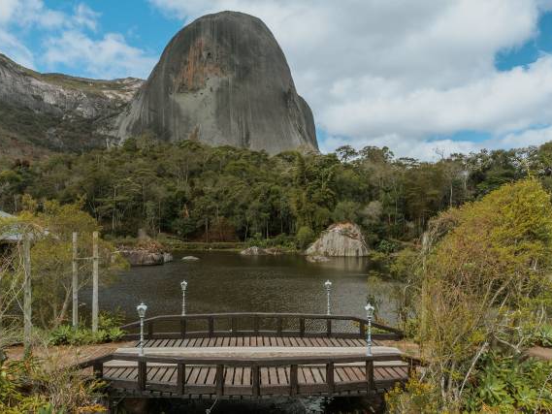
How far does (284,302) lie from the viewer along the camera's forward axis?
1763 cm

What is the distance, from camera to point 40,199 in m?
48.5

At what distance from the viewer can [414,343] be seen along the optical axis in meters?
8.60

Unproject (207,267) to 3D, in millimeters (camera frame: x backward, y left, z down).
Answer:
(-30158, 5507, 4799)

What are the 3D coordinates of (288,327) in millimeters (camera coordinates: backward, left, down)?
(-14041, -459, 4443)

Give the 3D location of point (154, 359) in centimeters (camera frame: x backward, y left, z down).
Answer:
(-612, 197, 248)

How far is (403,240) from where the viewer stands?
44.4 meters

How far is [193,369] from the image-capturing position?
22.4ft

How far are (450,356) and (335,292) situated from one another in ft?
47.5

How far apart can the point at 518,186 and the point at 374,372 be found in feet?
14.1

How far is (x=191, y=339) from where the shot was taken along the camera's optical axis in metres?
8.97

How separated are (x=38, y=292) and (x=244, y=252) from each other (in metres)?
32.9

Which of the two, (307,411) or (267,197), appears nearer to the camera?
(307,411)

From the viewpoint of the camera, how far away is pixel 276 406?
7796mm

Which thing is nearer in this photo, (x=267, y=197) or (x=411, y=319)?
(x=411, y=319)

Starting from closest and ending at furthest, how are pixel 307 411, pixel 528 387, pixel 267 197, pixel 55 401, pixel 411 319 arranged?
pixel 55 401 → pixel 528 387 → pixel 307 411 → pixel 411 319 → pixel 267 197

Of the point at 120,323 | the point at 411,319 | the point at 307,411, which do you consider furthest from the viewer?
the point at 120,323

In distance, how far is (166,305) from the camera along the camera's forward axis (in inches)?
644

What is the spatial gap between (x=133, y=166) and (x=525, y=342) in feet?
189

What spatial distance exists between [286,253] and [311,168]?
11.7 metres

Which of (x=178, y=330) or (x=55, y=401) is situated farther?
(x=178, y=330)

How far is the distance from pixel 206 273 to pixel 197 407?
752 inches

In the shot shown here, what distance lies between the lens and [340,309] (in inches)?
631
